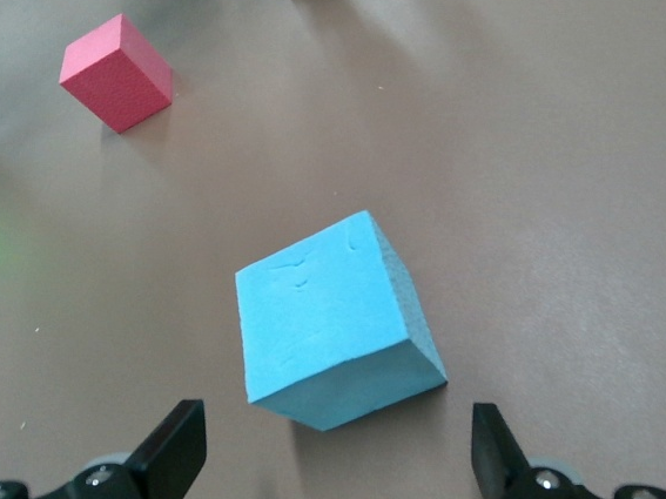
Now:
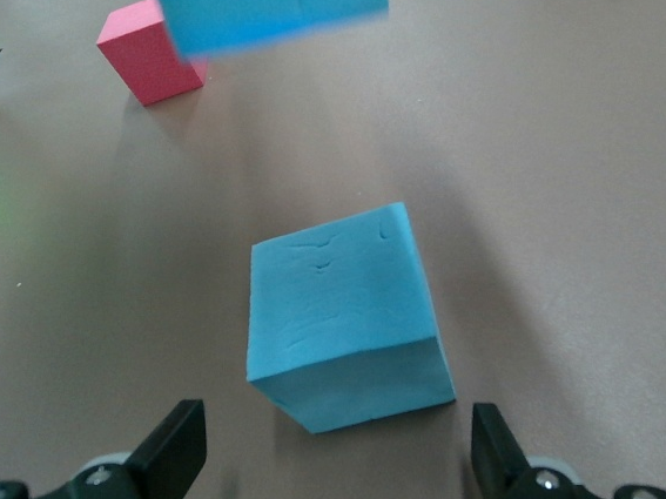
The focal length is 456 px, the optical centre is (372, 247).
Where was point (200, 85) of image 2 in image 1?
[168, 103]
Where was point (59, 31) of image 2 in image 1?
[23, 66]
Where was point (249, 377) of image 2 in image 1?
[250, 399]
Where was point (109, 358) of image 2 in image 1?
[131, 387]
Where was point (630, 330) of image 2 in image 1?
[601, 292]
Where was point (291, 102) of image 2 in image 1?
[258, 108]
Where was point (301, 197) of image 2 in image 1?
[281, 205]
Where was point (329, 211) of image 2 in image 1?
[309, 216]
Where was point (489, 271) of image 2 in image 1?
[465, 253]
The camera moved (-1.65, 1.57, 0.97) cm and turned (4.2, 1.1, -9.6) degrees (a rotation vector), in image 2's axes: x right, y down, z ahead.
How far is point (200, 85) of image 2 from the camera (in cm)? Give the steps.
Same point in image 1: (168, 103)
Lens distortion: small
With the camera's turn undone = (168, 103) rotated by (-4.2, -1.1, 9.6) degrees = (186, 106)
Disparity in y = 106 − 85 = 21 px
Pixels from centre = 106 − 247 = -141 px
Depth = (focal length × move down − pixels from centre × move ahead) / disparity = (456 × 1.57 − (-141) × 0.97) / 21 = (715.92 − (-136.77)) / 21 = 852.69 / 21 = 40.6 cm
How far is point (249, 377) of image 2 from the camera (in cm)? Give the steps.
Same point in image 1: (250, 399)
Lens distortion: small
With the camera's turn undone = (250, 399) rotated by (-4.2, -1.1, 9.6) degrees = (210, 414)
Disparity in x = 210 − 249 = -39 px
Pixels from centre = 210 − 372 = -162 px
Depth = (focal length × move right − pixels from centre × move ahead) / disparity = (456 × (-1.65) − (-162) × 0.97) / (-39) = (-752.4 − (-157.14)) / (-39) = -595.26 / (-39) = 15.3 cm
